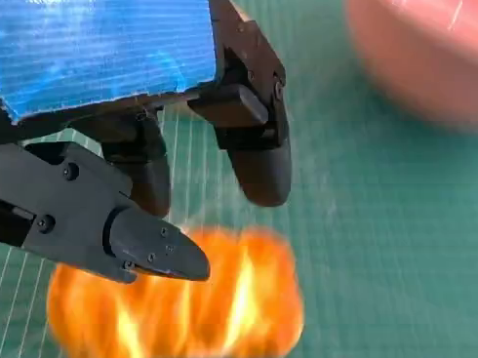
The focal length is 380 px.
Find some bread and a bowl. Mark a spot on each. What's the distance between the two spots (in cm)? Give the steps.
Bread: at (177, 314), depth ≈ 15.8 cm
Bowl: at (445, 24), depth ≈ 17.5 cm
Offset across the image ≈ 17.5 cm
Depth offset = 17.5 − 15.8 = 1.7 cm
Total distance = √(offset across the image² + depth offset²) = √(17.5² + 1.7²) = 17.6 cm
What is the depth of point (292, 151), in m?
0.25
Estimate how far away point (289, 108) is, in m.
0.27
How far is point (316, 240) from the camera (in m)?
0.22
